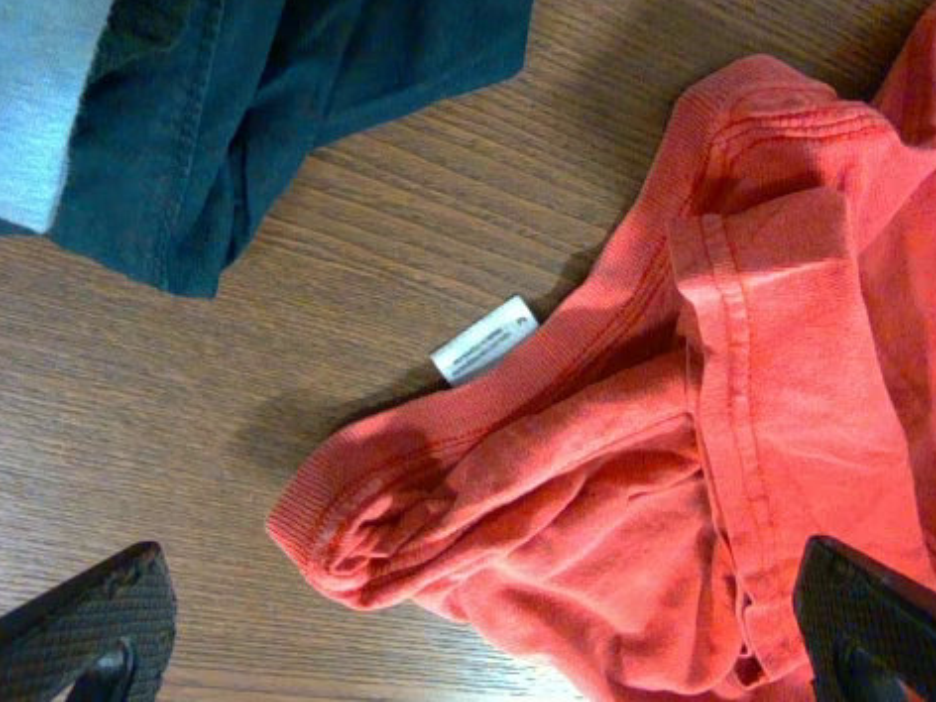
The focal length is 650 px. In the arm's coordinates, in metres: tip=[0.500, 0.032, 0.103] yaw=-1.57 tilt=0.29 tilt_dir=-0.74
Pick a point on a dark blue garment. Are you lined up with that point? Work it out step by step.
Dark blue garment: at (292, 66)
Going straight down, the gripper lands at: (419, 371)
Gap right in the picture ≈ -0.029 m
Gap up in the picture ≈ 0.081 m
Picture right, in the arm's axes = (cos(yaw), sin(yaw)) = (cos(-1.57), sin(-1.57)) = (0.001, -1.000)
Picture up, in the arm's axes = (-sin(yaw), cos(yaw)) = (1.000, 0.001)
Move = gap right · picture right + gap up · picture up = -0.029 · (0.001, -1.000) + 0.081 · (1.000, 0.001) = (0.081, 0.029) m
New position = tip + move = (0.500, 0.032) + (0.081, 0.029) = (0.581, 0.061) m
Length of the move = √(0.081² + 0.029²) = 0.086 m
Lined up (within 0.02 m)? 0.086 ≥ 0.02, so no
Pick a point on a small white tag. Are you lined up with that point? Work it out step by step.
Small white tag: at (468, 355)
Going straight down, the gripper lands at: (419, 371)
Gap right in the picture ≈ 0.016 m
Gap up in the picture ≈ 0.004 m
Picture right, in the arm's axes = (cos(yaw), sin(yaw)) = (cos(-1.57), sin(-1.57)) = (0.001, -1.000)
Picture up, in the arm's axes = (-sin(yaw), cos(yaw)) = (1.000, 0.001)
Move = gap right · picture right + gap up · picture up = 0.016 · (0.001, -1.000) + 0.004 · (1.000, 0.001) = (0.004, -0.016) m
New position = tip + move = (0.500, 0.032) + (0.004, -0.016) = (0.504, 0.016) m
Length of the move = √(0.004² + (-0.016)²) = 0.016 m
Lined up (within 0.02 m)? 0.016 < 0.02, so yes
